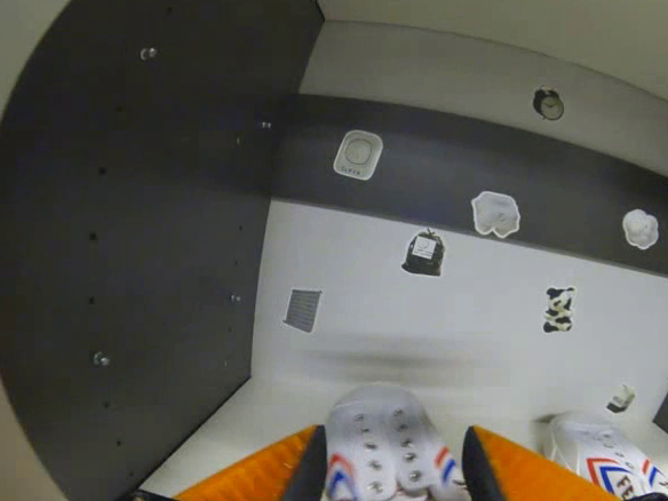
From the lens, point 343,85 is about 335 millimetres away.
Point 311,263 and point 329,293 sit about 38 millimetres from each other.
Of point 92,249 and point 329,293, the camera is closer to point 92,249.
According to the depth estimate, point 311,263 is 361 millimetres from the camera.
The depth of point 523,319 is 327 millimetres.
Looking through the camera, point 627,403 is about 299 millimetres away.
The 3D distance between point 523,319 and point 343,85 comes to 327 millimetres.
